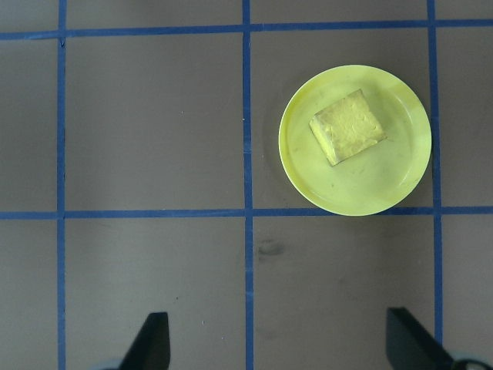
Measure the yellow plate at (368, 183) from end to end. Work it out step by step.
Physical size: about 18.4 cm
Opposite edges: (279, 140), (430, 140)
Size in the image = 430 - 279 = 151 px
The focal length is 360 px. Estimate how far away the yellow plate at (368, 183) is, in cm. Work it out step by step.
Depth = focal length * physical size / size in the image = 360 * 18.4 / 151 = 43.9 cm
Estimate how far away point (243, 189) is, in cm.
45.3
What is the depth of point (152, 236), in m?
0.456
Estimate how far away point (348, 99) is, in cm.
40.9
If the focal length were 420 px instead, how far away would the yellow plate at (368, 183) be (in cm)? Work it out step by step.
Depth = focal length * physical size / size in the image = 420 * 18.4 / 151 = 51.2 cm
